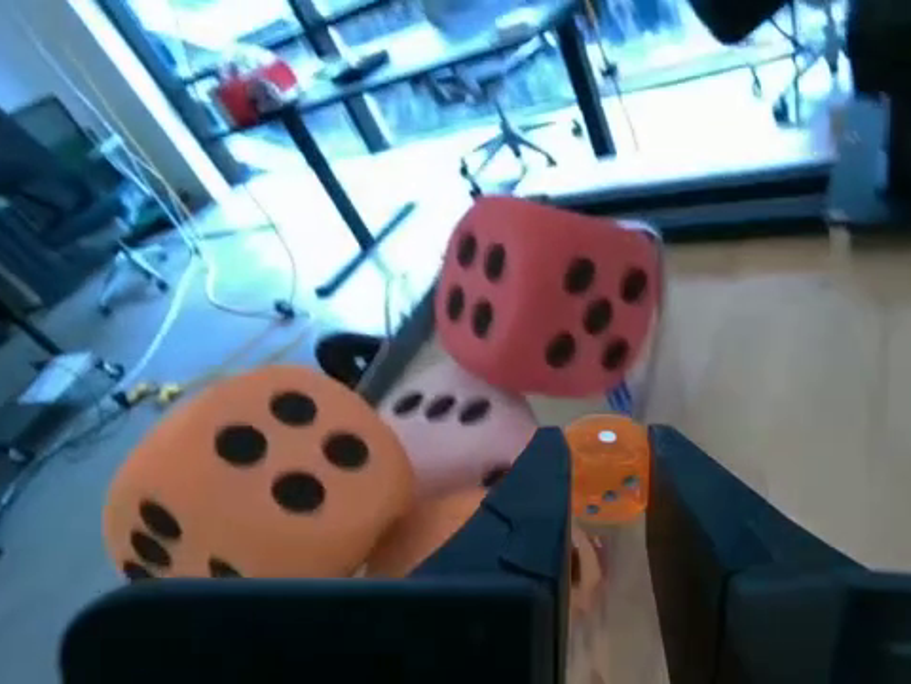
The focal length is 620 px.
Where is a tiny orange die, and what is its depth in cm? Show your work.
Location: (606, 472)
Endpoints: (607, 415), (607, 525)
Size in the image = 525 - 415 = 110 px
Physical size ≈ 1.9 cm
Depth = focal length · physical size / size in the image = 620 · 1.9 / 110 = 10.7 cm
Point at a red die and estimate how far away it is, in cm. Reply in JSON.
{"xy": [545, 301], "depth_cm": 25.8}
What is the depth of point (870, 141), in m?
0.461
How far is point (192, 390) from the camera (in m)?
2.516
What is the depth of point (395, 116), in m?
3.687
